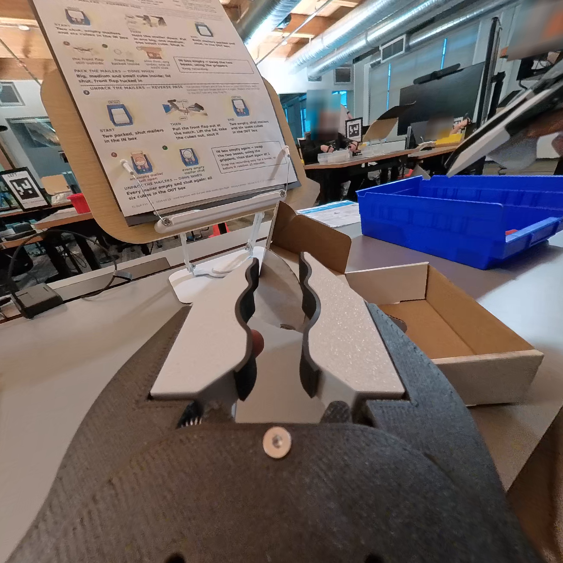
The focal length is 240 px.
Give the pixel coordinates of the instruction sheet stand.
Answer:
(170,115)

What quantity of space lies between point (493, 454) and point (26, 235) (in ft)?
6.521

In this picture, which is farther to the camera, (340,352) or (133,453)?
(340,352)

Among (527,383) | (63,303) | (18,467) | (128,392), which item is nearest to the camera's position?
(128,392)

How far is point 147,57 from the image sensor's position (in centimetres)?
34.2

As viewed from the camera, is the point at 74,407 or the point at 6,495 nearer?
the point at 6,495

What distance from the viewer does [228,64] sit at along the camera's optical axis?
393 mm

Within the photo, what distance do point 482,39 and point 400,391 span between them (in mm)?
7889

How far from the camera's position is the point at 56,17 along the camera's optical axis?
0.307 m

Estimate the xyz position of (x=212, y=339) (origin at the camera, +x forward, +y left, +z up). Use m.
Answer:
(0.079, 0.023, -0.020)

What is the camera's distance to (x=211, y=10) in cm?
41.7

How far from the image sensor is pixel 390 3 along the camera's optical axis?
3.897 metres

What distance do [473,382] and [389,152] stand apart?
325.3cm

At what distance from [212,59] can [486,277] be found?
0.544 m

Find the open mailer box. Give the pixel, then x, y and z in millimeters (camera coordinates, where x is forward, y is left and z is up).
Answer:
(451, 329), at (257, -185, -52)

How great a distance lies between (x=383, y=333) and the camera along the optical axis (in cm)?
8.2

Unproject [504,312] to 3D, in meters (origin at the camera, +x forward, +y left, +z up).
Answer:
(0.278, -0.262, -0.036)

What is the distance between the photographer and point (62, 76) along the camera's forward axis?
29.5 cm

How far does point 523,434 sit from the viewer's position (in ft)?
0.552

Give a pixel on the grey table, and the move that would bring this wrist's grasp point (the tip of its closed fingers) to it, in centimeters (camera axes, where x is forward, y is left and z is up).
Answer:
(76,335), offset (20.8, 31.3, -9.7)
